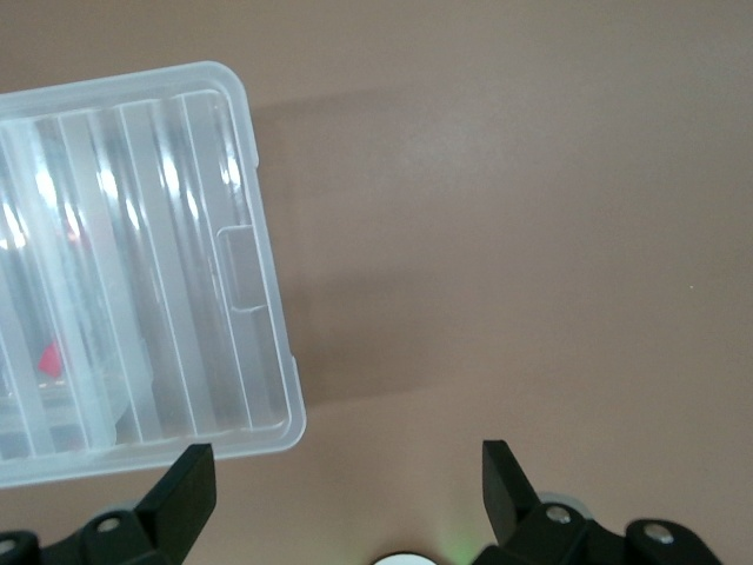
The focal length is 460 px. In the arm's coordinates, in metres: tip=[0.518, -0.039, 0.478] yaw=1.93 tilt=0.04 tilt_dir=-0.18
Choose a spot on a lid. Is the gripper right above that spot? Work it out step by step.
Lid: at (145, 347)
Where the gripper would land: (375, 275)
Error right in the image ~ -0.262 m
Error up in the image ~ -0.063 m
Image right, in the arm's axes = (cos(yaw), sin(yaw)) = (cos(1.93), sin(1.93)) = (-0.352, 0.936)
Image up, in the arm's axes = (-sin(yaw), cos(yaw)) = (-0.936, -0.352)
Move = error right * image right + error up * image up = -0.262 * (-0.352, 0.936) + (-0.063) * (-0.936, -0.352) = (0.151, -0.223) m
Target = tip + move = (0.518, -0.039) + (0.151, -0.223) = (0.669, -0.262) m
Length of the move = sqrt(0.151**2 + (-0.223)**2) = 0.269 m
Lined up (within 0.02 m)? 0.269 >= 0.02, so no
